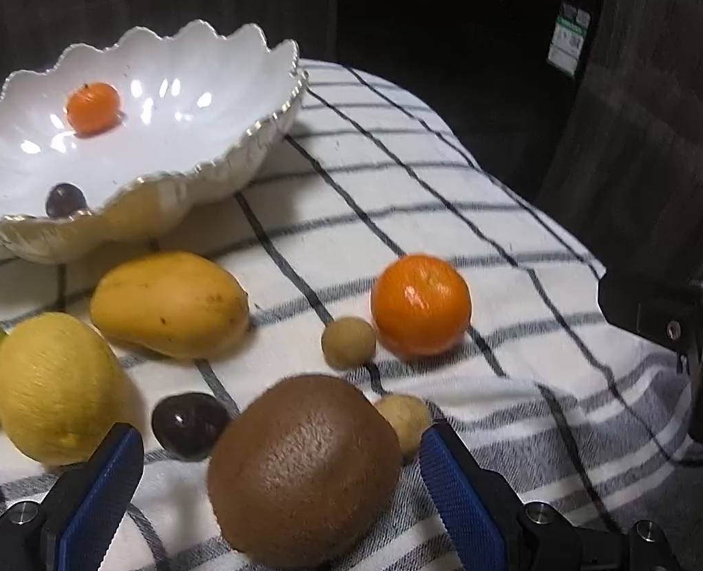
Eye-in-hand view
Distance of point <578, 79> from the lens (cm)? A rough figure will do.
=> 40
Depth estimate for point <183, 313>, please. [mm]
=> 157
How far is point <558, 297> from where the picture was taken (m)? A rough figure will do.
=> 0.23
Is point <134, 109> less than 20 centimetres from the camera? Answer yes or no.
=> No.
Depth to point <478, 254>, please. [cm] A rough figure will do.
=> 24
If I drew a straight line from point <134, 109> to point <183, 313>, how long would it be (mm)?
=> 262
